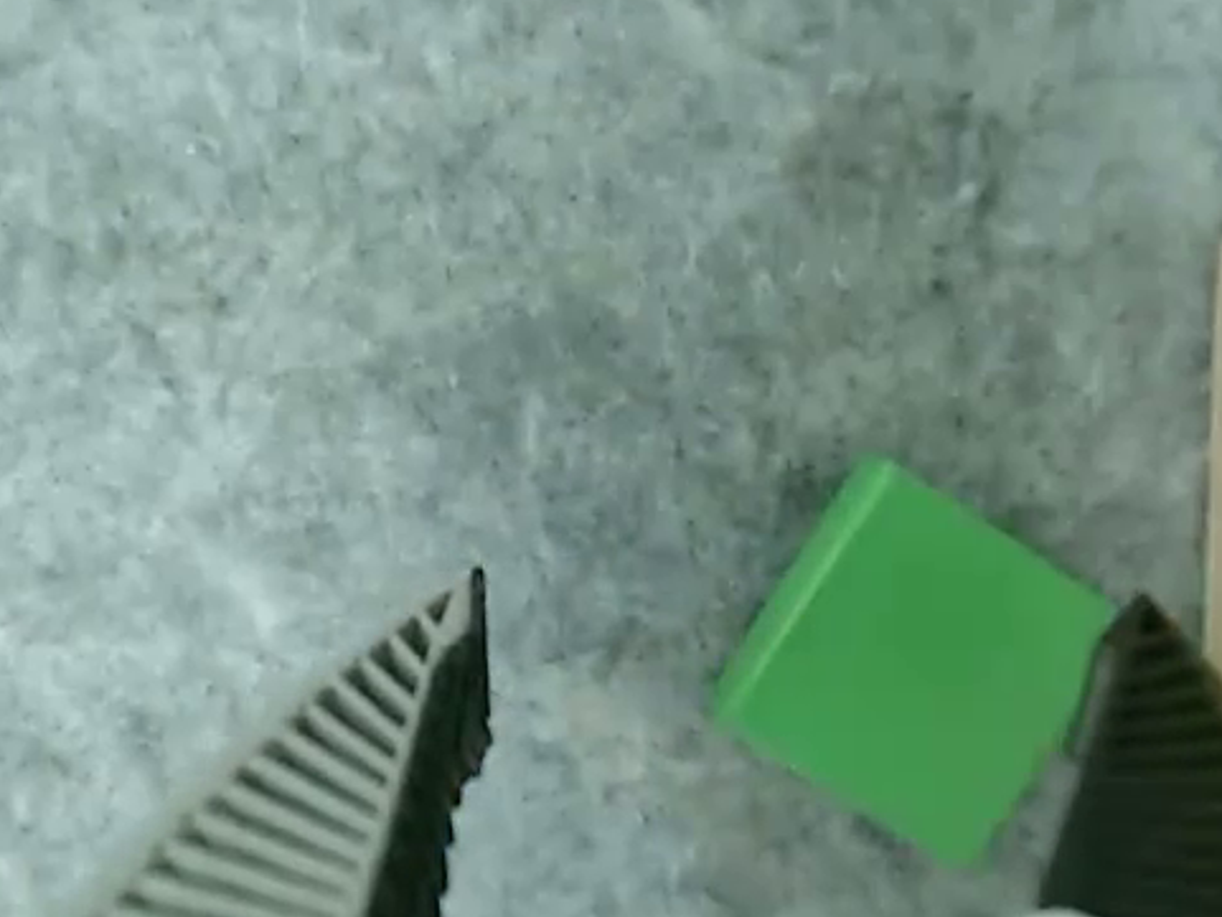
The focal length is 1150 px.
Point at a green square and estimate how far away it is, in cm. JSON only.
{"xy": [913, 661], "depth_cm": 12.1}
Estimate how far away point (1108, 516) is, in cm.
12.7
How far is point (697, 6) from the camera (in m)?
0.118
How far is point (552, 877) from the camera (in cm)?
13.1
